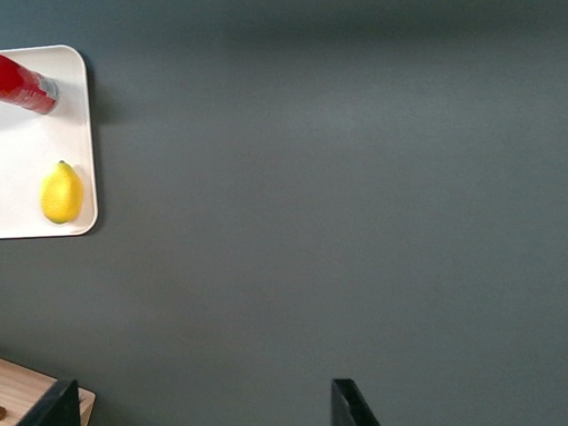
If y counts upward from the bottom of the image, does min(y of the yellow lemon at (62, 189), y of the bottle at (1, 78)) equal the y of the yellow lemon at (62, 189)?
Yes
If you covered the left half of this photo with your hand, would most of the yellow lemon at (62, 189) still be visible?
No
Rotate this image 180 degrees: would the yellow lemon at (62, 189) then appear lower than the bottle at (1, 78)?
No
